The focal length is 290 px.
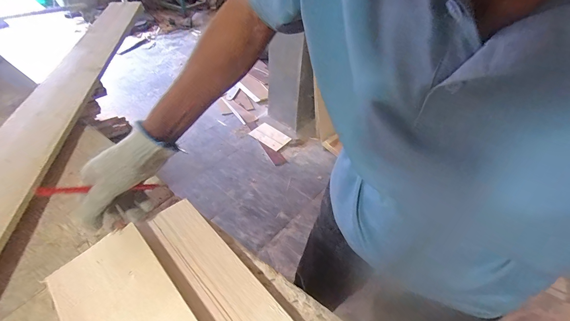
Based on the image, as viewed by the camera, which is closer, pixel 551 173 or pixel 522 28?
pixel 522 28

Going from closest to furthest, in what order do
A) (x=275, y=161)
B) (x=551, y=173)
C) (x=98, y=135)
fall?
(x=551, y=173)
(x=98, y=135)
(x=275, y=161)

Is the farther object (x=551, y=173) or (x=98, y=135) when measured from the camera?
(x=98, y=135)

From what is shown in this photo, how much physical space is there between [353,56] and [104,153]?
33.8 cm

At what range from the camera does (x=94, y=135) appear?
0.637m

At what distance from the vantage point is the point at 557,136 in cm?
17.7

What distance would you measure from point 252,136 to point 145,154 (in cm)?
151.2

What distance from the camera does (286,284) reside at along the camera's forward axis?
40.9 cm

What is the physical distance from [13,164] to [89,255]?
0.944 feet

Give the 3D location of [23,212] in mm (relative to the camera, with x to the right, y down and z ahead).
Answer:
(-407, 81, 455)

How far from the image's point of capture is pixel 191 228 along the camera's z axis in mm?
452

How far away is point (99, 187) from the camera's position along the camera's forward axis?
1.229 ft

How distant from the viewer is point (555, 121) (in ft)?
0.563

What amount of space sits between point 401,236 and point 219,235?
0.267 meters

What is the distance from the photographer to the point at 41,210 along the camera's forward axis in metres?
0.485

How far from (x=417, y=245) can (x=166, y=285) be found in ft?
1.104

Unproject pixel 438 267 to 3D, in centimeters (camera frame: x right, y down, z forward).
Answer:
(21.1, 14.7, 40.3)

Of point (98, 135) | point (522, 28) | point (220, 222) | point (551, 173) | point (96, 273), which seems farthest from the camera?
point (220, 222)

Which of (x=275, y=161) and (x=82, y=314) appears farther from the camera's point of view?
(x=275, y=161)

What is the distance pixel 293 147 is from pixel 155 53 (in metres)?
1.566

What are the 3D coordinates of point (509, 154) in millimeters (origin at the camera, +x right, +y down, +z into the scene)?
(156, -4, 203)

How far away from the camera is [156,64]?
7.656 feet

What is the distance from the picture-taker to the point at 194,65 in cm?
42.0
